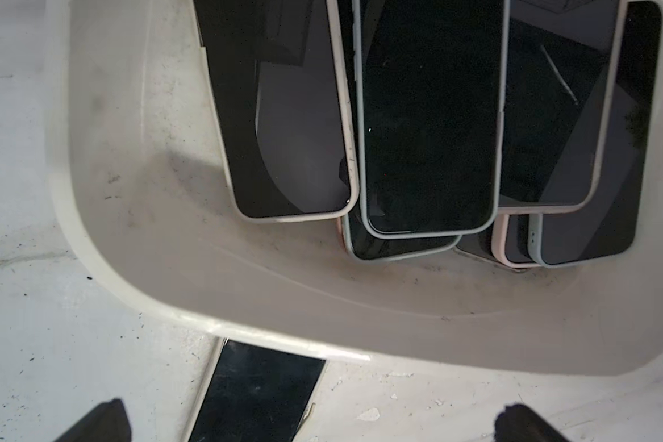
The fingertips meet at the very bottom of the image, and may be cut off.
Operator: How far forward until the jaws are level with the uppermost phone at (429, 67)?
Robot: 13.8 cm.
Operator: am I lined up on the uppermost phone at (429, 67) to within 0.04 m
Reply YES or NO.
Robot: NO.
